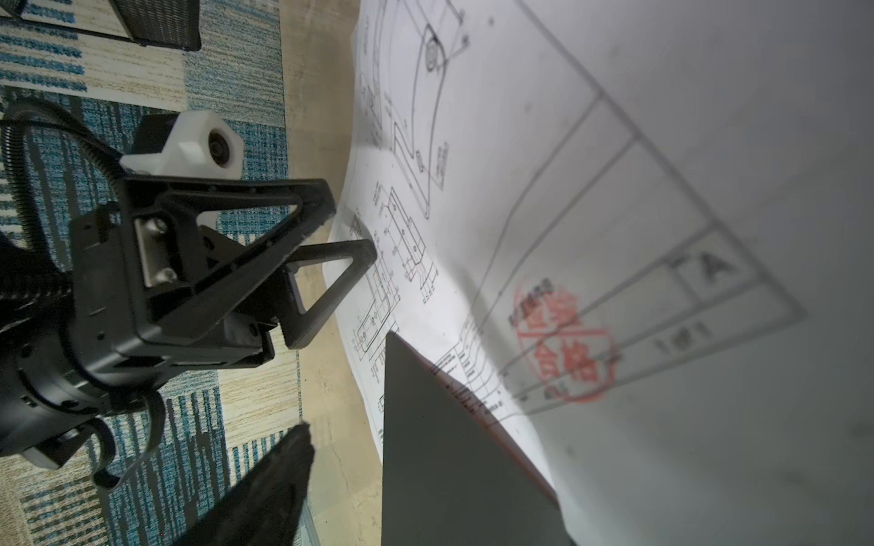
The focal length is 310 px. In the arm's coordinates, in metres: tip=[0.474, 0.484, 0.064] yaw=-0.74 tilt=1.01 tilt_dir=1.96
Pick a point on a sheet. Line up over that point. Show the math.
Sheet: at (520, 189)
Going straight down, the gripper lands at: (514, 404)
Offset right in the image ≈ 0.008 m
Offset up in the image ≈ 0.074 m
Image right, in the arm's axes = (cos(yaw), sin(yaw)) = (cos(-0.74), sin(-0.74)) = (0.738, -0.674)
Image up, in the arm's axes = (-sin(yaw), cos(yaw)) = (0.674, 0.738)
Move = offset right * image right + offset up * image up = 0.008 * (0.738, -0.674) + 0.074 * (0.674, 0.738) = (0.056, 0.049) m
Goal = tip + move = (0.474, 0.484) + (0.056, 0.049) = (0.530, 0.533) m
Distance to move = sqrt(0.056^2 + 0.049^2) = 0.074 m
Lined up already (within 0.02 m)? 0.074 >= 0.02, so no
